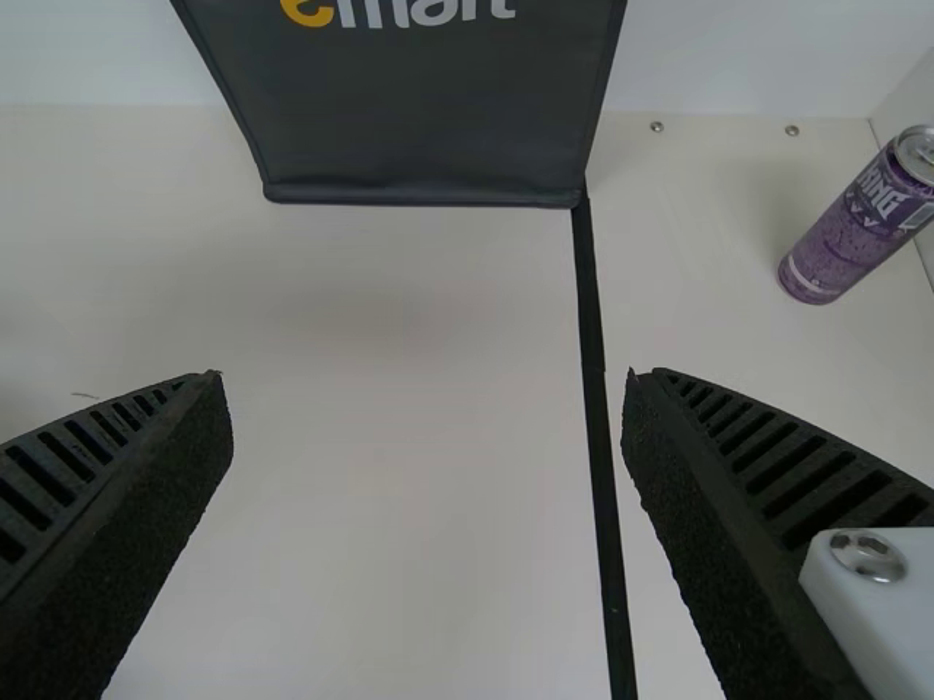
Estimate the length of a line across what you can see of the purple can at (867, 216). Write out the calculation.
True size: about 5.5 cm
Edges: (844, 193), (898, 247)
Apparent size = sqrt((898 - 844)^2 + (247 - 193)^2) = 76 px
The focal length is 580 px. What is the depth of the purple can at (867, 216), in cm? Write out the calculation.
Depth = focal length * true size / apparent size = 580 * 5.5 / 76 = 42.0 cm
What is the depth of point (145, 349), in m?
0.47
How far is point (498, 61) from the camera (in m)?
0.41
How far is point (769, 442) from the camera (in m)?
0.09
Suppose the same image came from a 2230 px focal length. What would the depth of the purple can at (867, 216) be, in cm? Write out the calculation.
Depth = focal length * true size / apparent size = 2230 * 5.5 / 76 = 161.4 cm
